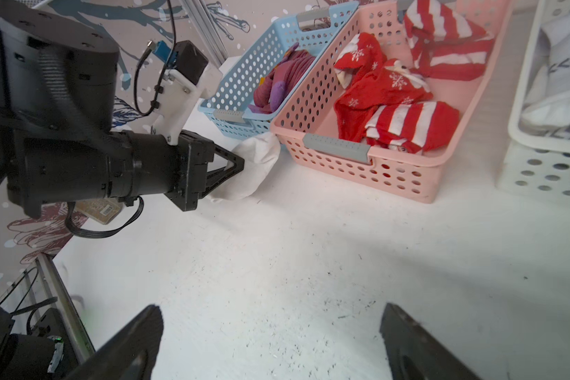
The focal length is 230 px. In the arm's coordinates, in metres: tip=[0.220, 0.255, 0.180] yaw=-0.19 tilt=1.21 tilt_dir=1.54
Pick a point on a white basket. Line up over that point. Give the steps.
White basket: pixel (544, 173)
Where the gripper would land: (341, 364)
Offset right in the image ~ 0.197 m
Offset up in the image ~ 0.112 m
Image right, in the arm's axes = (cos(yaw), sin(yaw)) = (cos(-0.19), sin(-0.19)) = (0.982, -0.189)
Image up, in the arm's axes = (-sin(yaw), cos(yaw)) = (0.189, 0.982)
Move = offset right * image right + offset up * image up = 0.197 * (0.982, -0.189) + 0.112 * (0.189, 0.982) = (0.215, 0.073) m
New position = tip + move = (0.220, 0.255) + (0.215, 0.073) = (0.435, 0.328) m
Length of the move = sqrt(0.215**2 + 0.073**2) = 0.227 m
Lined up before moving (within 0.02 m)? 0.227 >= 0.02, so no
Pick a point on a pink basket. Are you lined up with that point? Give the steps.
Pink basket: pixel (406, 174)
Where the gripper would land: (341, 364)
Offset right in the image ~ 0.100 m
Offset up in the image ~ 0.139 m
Image right, in the arm's axes = (cos(yaw), sin(yaw)) = (cos(-0.19), sin(-0.19)) = (0.982, -0.189)
Image up, in the arm's axes = (-sin(yaw), cos(yaw)) = (0.189, 0.982)
Move = offset right * image right + offset up * image up = 0.100 * (0.982, -0.189) + 0.139 * (0.189, 0.982) = (0.124, 0.118) m
New position = tip + move = (0.220, 0.255) + (0.124, 0.118) = (0.344, 0.373) m
Length of the move = sqrt(0.124**2 + 0.118**2) = 0.171 m
Lined up (within 0.02 m)? 0.171 >= 0.02, so no
